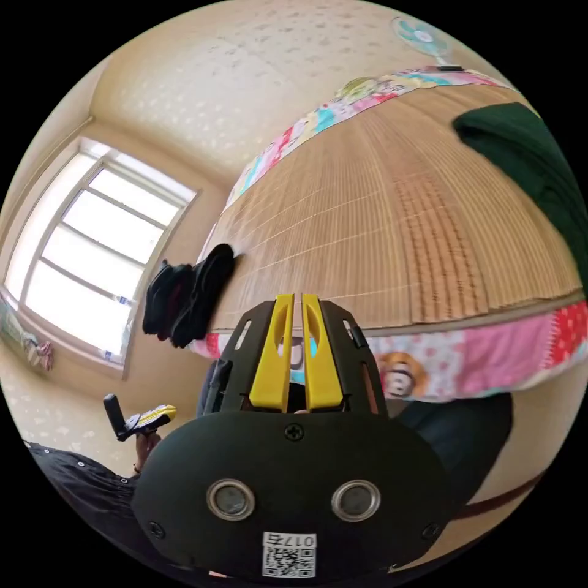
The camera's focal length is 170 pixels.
Judging from the image, how far is the spot at pixel 186,341 from the spot at pixel 181,359 in meters? Number only. 0.983
Judging from the image, how far is the spot at pixel 435,304 from the spot at pixel 149,364 in meters? Number only. 1.598
Judging from the image, how far is the spot at pixel 171,257 from the spot at pixel 399,278 in meters? Number only. 1.510
